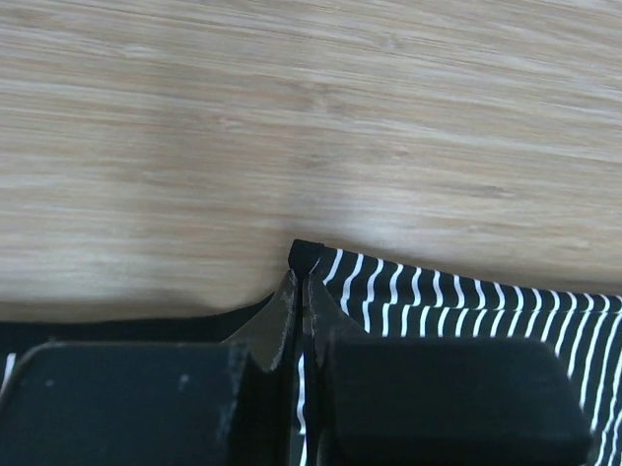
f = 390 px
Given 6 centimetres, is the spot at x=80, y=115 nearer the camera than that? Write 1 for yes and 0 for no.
0

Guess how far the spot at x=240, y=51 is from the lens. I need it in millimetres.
146 millimetres

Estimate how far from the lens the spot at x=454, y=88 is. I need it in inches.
6.4 inches

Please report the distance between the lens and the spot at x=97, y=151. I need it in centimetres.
14.5 centimetres

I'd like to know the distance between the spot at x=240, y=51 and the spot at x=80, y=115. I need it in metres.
0.063 metres

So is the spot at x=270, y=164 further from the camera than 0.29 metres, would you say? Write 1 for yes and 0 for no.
0

